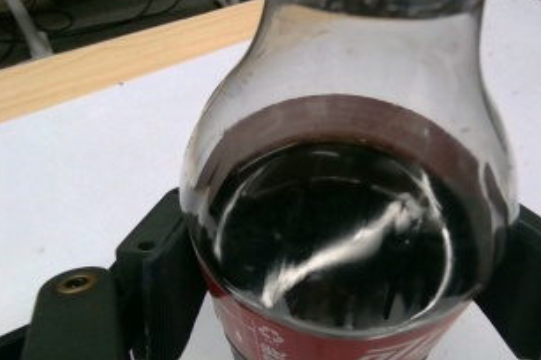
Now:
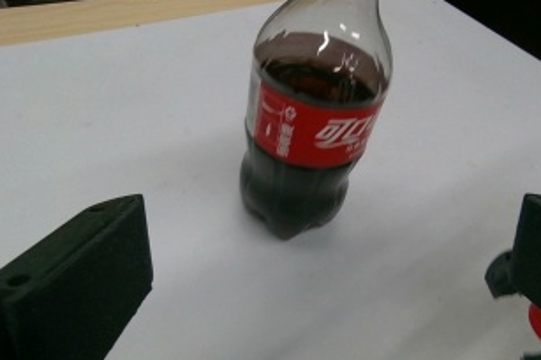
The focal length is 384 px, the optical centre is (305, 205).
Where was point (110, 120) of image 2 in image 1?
[71, 238]
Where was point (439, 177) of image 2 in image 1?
out of view
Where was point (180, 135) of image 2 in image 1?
hidden
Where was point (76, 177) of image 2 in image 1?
hidden
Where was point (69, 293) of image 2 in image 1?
on the gripper
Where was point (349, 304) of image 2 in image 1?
out of view
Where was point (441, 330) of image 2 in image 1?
out of view
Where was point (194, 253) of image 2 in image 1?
out of view
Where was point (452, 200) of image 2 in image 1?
out of view
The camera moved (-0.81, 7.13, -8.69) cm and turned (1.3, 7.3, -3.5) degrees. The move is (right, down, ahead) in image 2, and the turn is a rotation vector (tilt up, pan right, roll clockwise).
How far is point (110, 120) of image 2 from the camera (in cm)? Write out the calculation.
In image 1: (71, 238)
Lens distortion: small
With the camera's turn undone = (71, 238) rotated by (-1.3, -7.3, 3.5) degrees = (-5, 233)
Parallax in x = -5 - 110 = -115 px
Pixels from centre = -5 - 305 = -310 px
Depth = (focal length * move right - pixels from centre * move ahead) / parallax = (384 * (-0.81) - (-310) * (-8.69)) / (-115) = (-311.04 - 2693.9) / (-115) = -3004.94 / (-115) = 26.1 cm
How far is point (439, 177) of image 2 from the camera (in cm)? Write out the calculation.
In image 1: out of view, so can't triangulate
Estimated depth ≈ 29.0 cm
